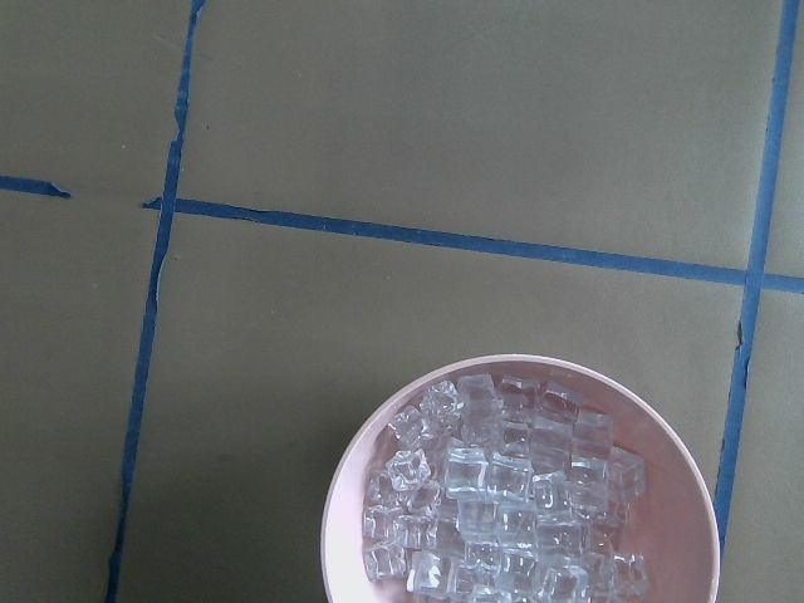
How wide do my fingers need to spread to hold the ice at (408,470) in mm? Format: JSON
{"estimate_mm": 23}
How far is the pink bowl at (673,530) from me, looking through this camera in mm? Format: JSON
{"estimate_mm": 319}
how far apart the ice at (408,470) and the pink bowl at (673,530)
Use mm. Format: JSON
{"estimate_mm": 150}
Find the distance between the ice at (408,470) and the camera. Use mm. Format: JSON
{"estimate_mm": 346}
